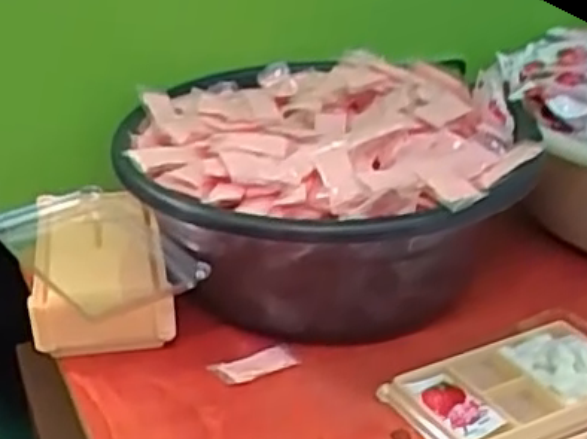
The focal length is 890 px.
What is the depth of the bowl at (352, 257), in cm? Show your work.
Edge pixels: (111, 138), (527, 193)
Actual size: about 27.1 cm
Apparent size = sqrt((527 - 111)^2 + (193 - 138)^2) = 420 px
Distance = focal length * actual size / apparent size = 890 * 27.1 / 420 = 57.4 cm
